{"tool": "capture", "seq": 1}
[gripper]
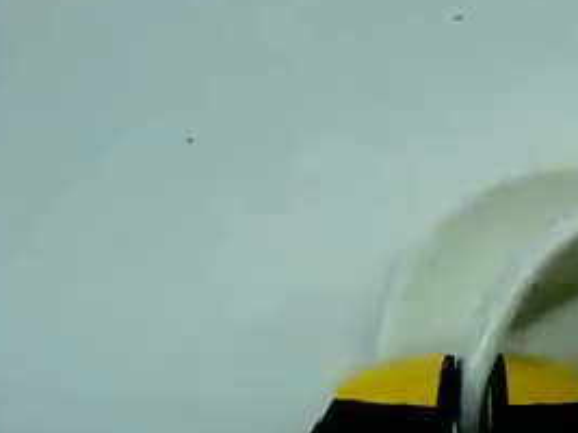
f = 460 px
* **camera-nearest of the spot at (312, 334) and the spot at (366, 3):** spot at (312, 334)
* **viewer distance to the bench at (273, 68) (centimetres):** 21.3
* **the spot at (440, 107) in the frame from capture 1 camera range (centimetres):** 19.0
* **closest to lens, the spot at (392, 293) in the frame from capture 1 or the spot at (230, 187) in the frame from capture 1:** spot at (392, 293) in the frame from capture 1
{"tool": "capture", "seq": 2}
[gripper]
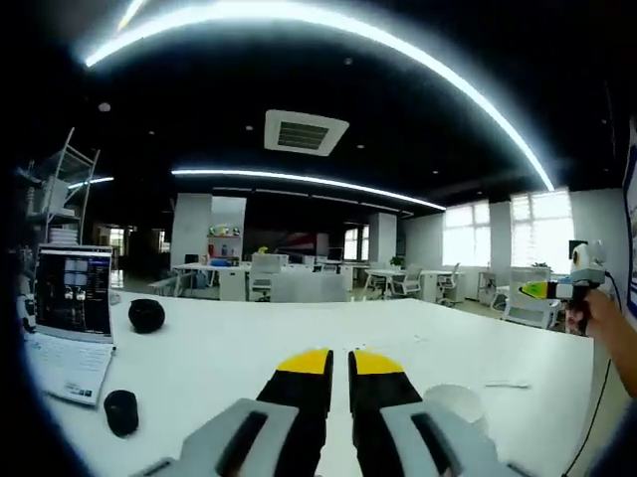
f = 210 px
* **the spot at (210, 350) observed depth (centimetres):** 42.3
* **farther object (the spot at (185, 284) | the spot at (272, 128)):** spot at (185, 284)
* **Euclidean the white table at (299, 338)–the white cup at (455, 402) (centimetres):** 47.8
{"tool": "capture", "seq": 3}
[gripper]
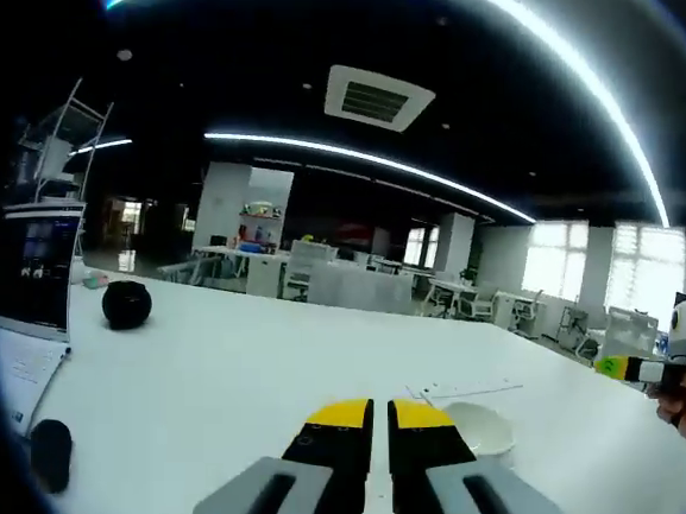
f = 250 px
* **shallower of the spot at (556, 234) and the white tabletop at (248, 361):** white tabletop at (248, 361)
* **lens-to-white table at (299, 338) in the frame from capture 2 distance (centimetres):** 59.4
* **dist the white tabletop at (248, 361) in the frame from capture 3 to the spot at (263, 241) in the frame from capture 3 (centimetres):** 350.3
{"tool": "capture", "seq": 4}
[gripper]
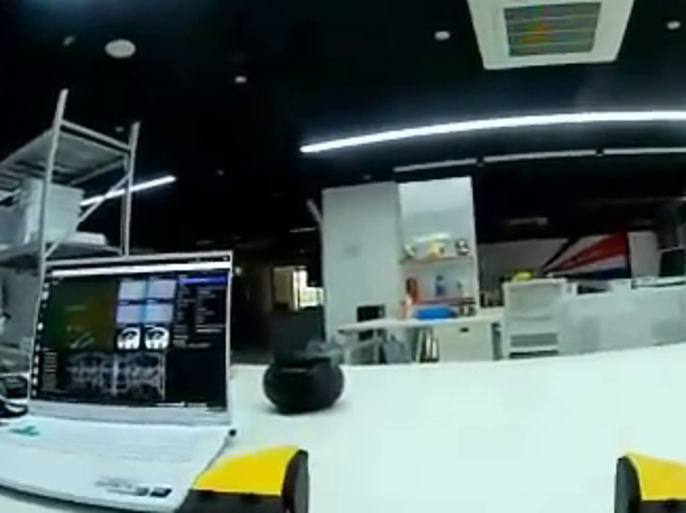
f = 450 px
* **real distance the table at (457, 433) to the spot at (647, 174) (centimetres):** 569.0
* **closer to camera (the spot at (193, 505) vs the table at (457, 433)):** spot at (193, 505)
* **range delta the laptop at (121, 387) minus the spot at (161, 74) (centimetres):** -242.6
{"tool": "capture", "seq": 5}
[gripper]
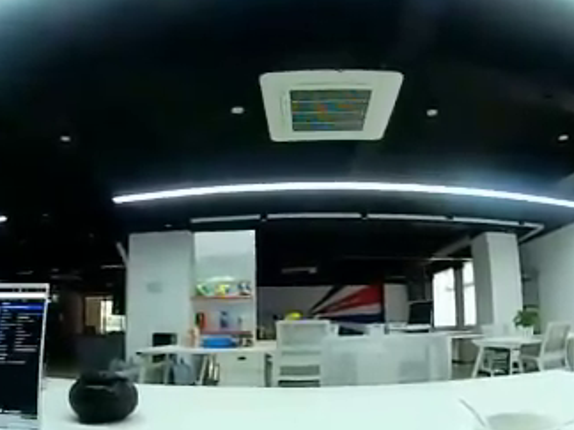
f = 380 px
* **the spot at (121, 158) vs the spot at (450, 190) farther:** spot at (450, 190)
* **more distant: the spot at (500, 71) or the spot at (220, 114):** spot at (220, 114)
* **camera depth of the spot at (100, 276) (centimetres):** 507.9
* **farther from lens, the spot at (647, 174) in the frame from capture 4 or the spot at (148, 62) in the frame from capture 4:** spot at (647, 174) in the frame from capture 4
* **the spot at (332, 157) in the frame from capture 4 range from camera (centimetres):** 487.8
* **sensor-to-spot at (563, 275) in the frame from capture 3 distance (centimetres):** 346.0
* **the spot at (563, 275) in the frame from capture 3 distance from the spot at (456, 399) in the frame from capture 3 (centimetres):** 510.3
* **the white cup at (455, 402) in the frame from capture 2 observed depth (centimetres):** 21.0
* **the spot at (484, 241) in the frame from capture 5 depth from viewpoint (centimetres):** 587.9
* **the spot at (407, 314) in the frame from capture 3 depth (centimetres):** 108.5
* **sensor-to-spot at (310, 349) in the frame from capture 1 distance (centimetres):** 17.4
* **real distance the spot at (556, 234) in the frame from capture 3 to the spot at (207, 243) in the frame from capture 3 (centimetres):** 728.4
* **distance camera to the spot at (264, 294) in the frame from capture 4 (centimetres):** 562.5
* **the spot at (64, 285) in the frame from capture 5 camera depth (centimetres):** 479.0
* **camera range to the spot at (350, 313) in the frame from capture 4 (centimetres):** 557.6
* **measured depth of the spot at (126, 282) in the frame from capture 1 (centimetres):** 19.8
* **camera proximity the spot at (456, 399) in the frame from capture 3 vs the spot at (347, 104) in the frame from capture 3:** spot at (456, 399) in the frame from capture 3
